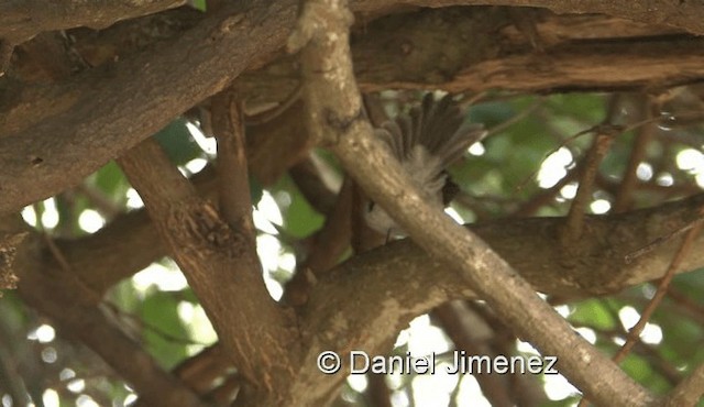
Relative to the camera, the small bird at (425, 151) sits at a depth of 1.63 m.
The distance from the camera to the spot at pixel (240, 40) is 1.38 m.
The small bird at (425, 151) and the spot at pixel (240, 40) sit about 0.28 m from each other.
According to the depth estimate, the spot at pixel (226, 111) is 1.58 m from the camera.
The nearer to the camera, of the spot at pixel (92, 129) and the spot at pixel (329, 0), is the spot at pixel (329, 0).
